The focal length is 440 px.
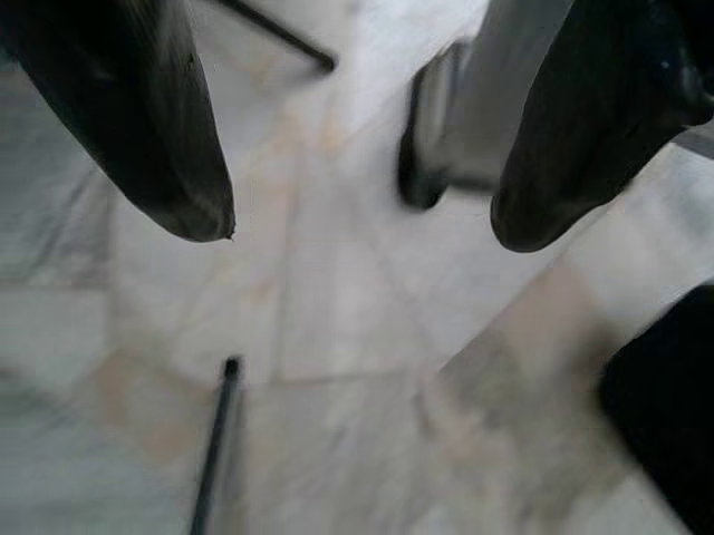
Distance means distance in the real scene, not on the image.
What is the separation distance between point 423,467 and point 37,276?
23.71 inches

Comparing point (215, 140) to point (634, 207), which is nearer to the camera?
point (215, 140)

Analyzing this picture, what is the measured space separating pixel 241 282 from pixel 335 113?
26.8 cm

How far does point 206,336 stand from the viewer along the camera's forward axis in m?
0.614

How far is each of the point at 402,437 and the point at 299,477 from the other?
0.513 ft

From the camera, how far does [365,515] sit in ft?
2.077

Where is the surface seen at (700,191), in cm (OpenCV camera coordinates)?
(50.7, -12.4, 64.3)

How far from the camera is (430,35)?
0.607 meters

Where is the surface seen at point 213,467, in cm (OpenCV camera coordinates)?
(-15.3, 20.8, 47.7)

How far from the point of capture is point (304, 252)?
0.616 meters

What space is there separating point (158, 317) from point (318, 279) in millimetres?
227

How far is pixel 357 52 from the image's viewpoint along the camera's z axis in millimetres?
610

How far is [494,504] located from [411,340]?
0.273 m

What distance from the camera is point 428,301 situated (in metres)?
0.624

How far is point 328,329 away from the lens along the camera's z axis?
621mm

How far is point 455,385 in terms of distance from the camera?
630 millimetres

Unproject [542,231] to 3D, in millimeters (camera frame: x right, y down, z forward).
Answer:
(39, -9, 92)

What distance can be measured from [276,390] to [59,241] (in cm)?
36.2

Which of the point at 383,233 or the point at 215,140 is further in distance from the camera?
the point at 383,233

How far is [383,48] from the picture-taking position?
0.608 m

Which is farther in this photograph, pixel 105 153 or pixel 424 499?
pixel 424 499
